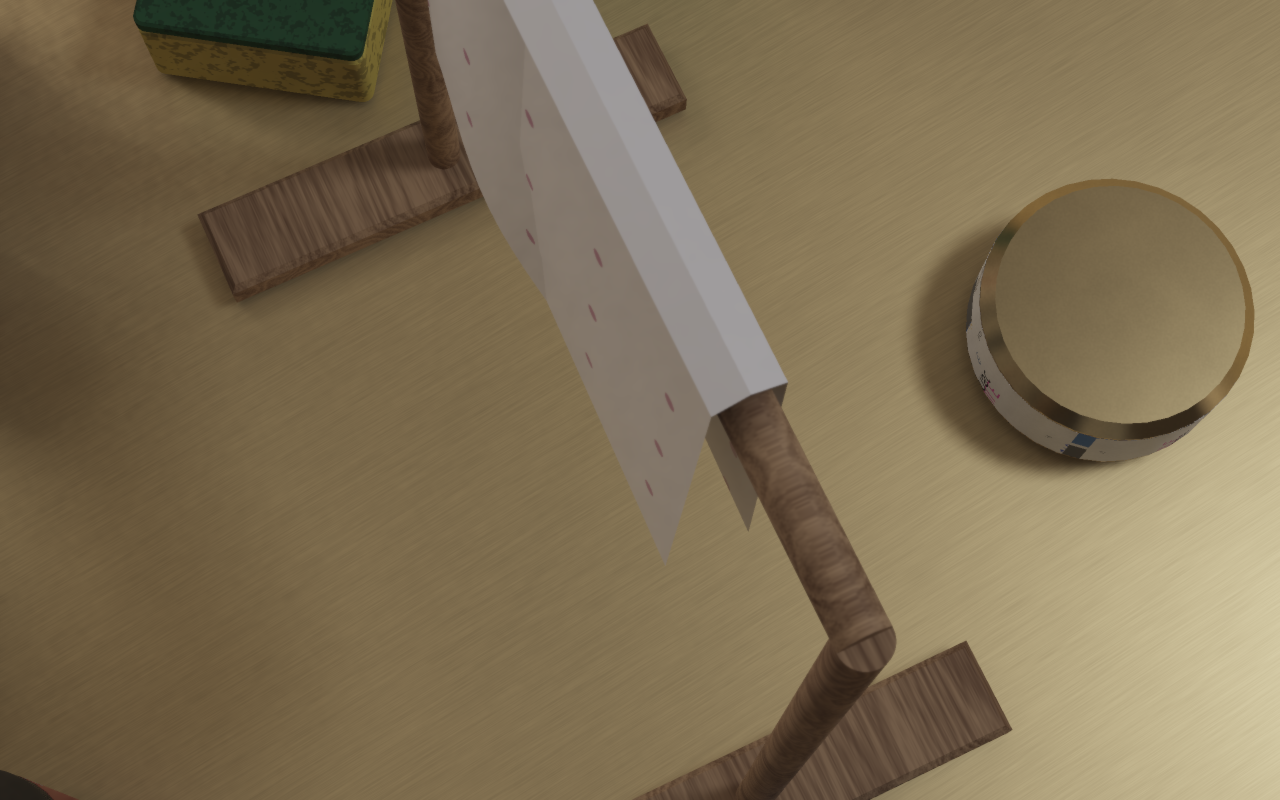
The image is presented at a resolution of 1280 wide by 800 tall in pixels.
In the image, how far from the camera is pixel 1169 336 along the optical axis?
0.65 metres

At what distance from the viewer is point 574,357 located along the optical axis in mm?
484

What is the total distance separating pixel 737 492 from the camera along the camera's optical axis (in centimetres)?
47.5

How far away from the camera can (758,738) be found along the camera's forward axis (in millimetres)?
646

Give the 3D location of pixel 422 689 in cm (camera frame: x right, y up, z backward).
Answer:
(-6.7, -8.9, -64.8)

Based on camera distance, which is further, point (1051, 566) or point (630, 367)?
point (1051, 566)

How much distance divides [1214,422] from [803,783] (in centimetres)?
17.8

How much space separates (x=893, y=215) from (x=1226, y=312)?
112mm

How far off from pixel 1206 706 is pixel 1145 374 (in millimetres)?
104

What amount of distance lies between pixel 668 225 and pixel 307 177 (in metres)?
0.33

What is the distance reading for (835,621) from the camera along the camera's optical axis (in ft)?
1.17

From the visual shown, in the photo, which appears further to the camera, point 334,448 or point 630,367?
point 334,448

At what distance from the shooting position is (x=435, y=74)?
615 mm

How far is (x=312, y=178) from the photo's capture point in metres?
0.68

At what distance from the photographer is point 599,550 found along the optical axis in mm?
661

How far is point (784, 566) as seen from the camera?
66.1 centimetres

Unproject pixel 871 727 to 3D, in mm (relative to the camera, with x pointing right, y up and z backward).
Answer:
(70, -98, -635)

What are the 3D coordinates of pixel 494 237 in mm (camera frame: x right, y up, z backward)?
(-47, 53, -689)

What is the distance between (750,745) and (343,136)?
0.24m

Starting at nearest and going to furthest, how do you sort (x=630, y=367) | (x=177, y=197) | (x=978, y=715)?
(x=630, y=367)
(x=978, y=715)
(x=177, y=197)

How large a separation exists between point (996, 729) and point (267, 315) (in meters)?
0.26

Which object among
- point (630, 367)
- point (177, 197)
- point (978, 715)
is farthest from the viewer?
point (177, 197)

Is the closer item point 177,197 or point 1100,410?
point 1100,410
